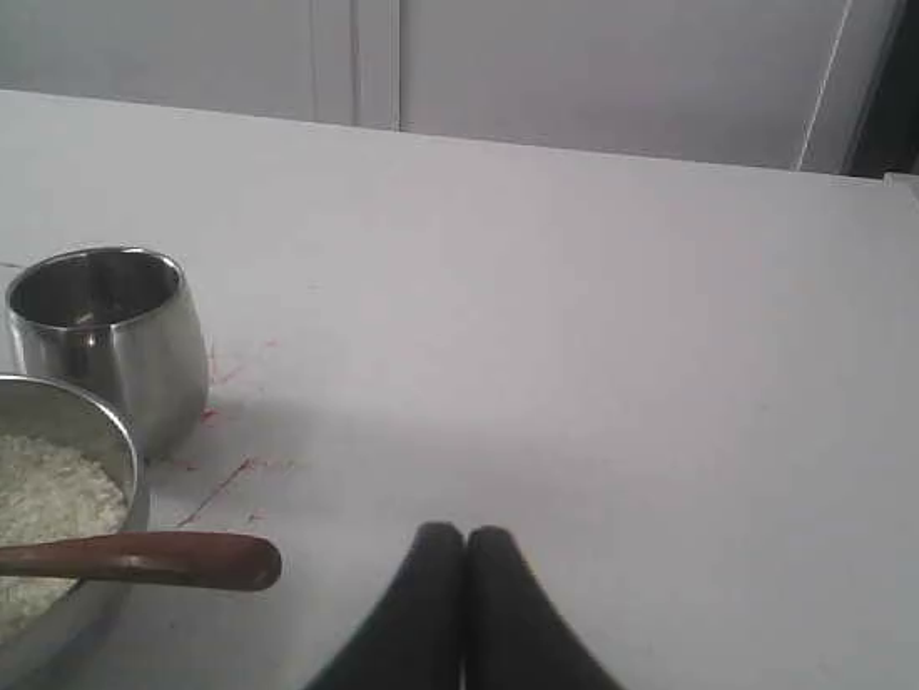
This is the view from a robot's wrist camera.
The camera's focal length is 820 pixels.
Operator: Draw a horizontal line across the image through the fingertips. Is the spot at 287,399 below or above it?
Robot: Above.
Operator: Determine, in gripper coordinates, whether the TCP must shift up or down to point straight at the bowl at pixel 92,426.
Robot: Down.
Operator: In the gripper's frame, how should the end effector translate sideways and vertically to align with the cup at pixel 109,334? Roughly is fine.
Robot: Left 14 centimetres, then down 3 centimetres.
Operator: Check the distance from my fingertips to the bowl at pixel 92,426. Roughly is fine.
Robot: Approximately 23 centimetres.
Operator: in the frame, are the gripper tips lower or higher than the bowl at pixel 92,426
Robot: Lower.
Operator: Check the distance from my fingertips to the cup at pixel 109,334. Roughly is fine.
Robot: Approximately 26 centimetres.
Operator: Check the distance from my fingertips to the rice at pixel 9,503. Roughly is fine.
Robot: Approximately 24 centimetres.
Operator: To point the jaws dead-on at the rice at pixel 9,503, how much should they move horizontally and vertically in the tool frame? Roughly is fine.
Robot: Left 16 centimetres, then down 8 centimetres.
